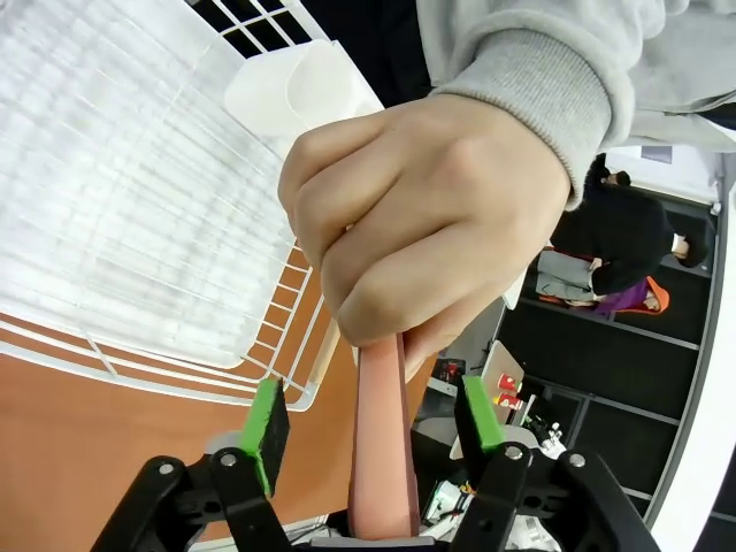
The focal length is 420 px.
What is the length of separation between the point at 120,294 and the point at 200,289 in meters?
0.098

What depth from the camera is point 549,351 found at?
171.73 inches

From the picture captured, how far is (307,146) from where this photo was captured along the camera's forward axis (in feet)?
0.534

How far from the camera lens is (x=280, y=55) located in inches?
12.24

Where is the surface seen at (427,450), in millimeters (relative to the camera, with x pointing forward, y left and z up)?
(2043, -314, -873)

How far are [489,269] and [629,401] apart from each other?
4.684 metres

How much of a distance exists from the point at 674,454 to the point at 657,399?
0.647m

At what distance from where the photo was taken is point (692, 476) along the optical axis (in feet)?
9.678

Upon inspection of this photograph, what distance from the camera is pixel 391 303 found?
0.146m

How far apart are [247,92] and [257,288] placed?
0.249 meters

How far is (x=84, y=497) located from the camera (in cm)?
33.6

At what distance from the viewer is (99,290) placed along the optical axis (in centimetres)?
33.2

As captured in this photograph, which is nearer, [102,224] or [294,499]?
[102,224]

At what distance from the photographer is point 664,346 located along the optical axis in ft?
11.924

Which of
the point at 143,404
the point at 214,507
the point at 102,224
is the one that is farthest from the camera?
the point at 143,404

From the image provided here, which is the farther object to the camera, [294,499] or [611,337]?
[611,337]

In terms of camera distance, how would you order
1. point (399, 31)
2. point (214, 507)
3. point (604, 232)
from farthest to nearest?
1. point (604, 232)
2. point (399, 31)
3. point (214, 507)

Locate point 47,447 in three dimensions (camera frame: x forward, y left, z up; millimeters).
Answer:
(299, 313, -162)

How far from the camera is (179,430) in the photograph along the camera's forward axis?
44.3 centimetres

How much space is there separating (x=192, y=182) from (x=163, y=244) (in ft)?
0.228

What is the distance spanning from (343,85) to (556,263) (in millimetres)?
3050

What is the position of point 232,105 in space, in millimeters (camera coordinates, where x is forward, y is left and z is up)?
(342, 122, 161)

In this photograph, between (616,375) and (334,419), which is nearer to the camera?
(334,419)
